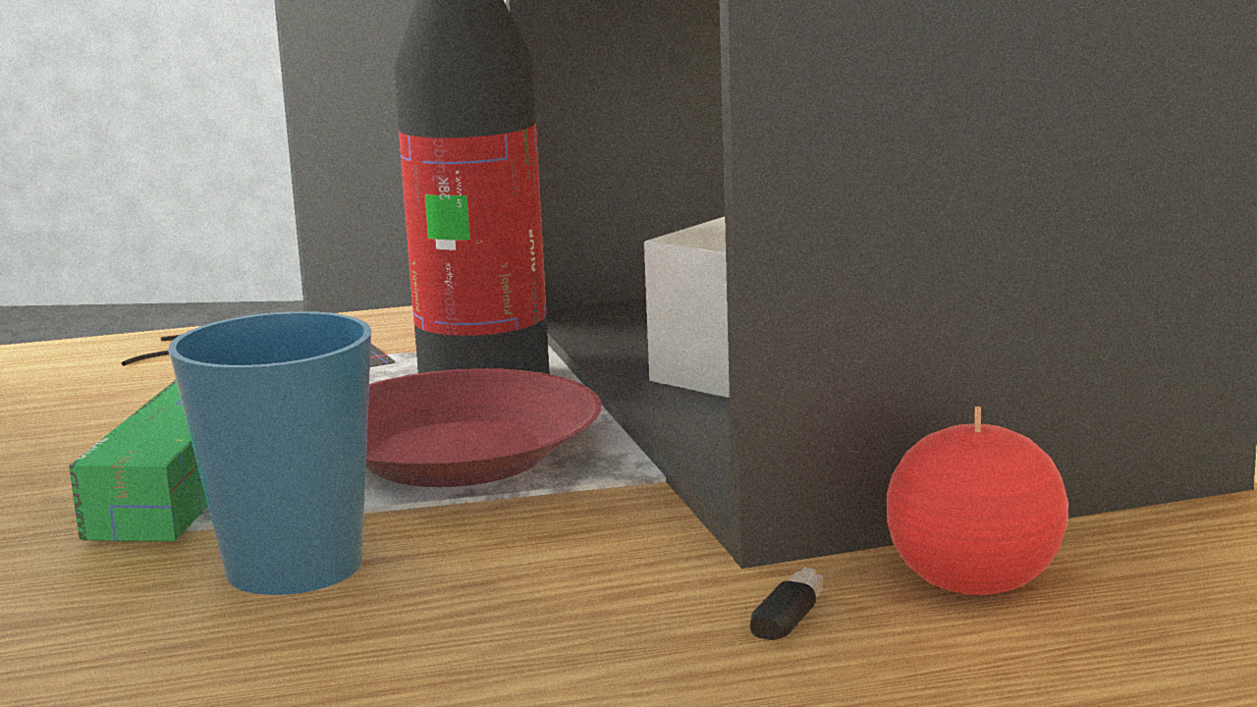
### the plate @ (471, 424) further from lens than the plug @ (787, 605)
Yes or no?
yes

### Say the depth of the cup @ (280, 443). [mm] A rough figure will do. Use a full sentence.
The range from the camera to the cup @ (280, 443) is 717 millimetres.

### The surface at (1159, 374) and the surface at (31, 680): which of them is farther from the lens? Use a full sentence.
Between the surface at (1159, 374) and the surface at (31, 680), the greater distance from the camera belongs to the surface at (1159, 374).

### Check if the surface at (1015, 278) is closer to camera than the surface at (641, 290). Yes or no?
yes

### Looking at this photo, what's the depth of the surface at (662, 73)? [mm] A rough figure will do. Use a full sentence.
The surface at (662, 73) lies at roughly 1116 millimetres from the camera.

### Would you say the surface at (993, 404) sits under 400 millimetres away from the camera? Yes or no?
no

